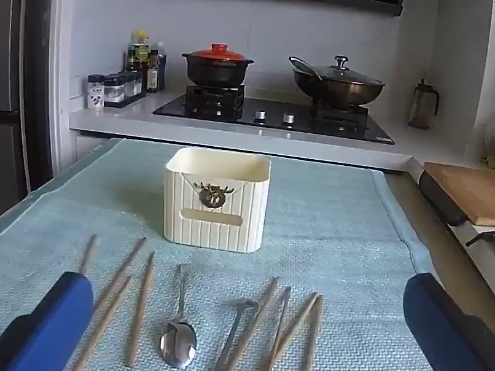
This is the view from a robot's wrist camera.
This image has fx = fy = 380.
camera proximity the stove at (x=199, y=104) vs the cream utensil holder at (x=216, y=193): The cream utensil holder.
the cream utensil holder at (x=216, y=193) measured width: 6.1 in.
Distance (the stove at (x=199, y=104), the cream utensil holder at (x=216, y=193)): 29.2 in.
